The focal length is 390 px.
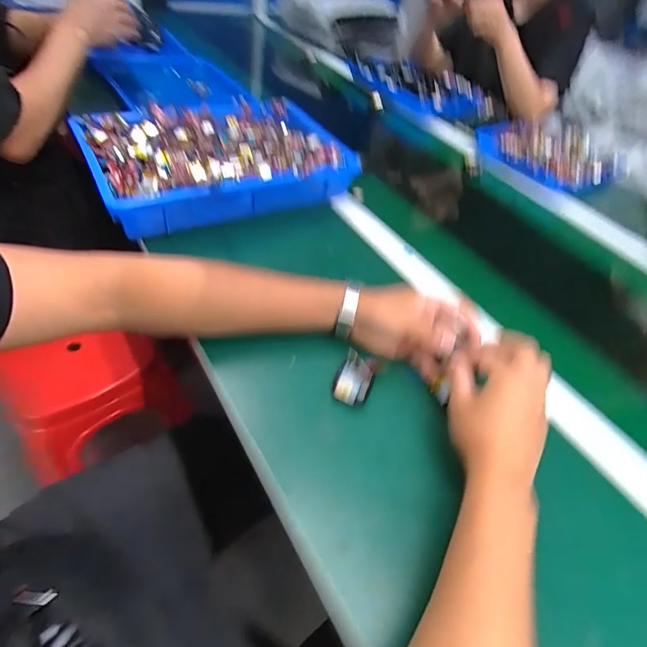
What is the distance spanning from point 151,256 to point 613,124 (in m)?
1.631

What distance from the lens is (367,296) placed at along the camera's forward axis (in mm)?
409

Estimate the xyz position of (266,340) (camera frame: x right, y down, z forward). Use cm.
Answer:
(-6.2, 1.9, 42.1)

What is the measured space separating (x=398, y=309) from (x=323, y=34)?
1.238 metres

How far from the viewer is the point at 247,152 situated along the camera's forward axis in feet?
2.041

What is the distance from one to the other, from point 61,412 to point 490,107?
121.3 cm

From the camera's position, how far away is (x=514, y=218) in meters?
1.172

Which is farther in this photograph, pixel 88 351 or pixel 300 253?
pixel 88 351

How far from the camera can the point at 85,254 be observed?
1.143 feet

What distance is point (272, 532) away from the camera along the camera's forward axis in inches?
28.47

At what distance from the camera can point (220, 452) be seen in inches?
26.74

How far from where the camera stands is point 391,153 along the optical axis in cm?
109.0

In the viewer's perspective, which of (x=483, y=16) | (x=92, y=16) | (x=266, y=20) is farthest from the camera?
(x=266, y=20)

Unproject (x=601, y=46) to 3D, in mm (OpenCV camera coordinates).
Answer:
(904, -901, 1264)

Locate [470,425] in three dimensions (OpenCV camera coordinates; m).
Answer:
(0.118, 0.082, 0.312)

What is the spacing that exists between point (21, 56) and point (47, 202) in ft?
0.874

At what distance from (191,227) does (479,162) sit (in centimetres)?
60.5

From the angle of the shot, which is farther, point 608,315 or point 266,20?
point 266,20

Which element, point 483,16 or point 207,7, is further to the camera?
point 207,7

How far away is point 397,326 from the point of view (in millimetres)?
406

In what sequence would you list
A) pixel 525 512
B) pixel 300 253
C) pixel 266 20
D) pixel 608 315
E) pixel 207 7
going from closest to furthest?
pixel 525 512
pixel 300 253
pixel 608 315
pixel 266 20
pixel 207 7

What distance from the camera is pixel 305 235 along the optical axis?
57.0 centimetres

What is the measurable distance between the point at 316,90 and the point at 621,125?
3.441ft
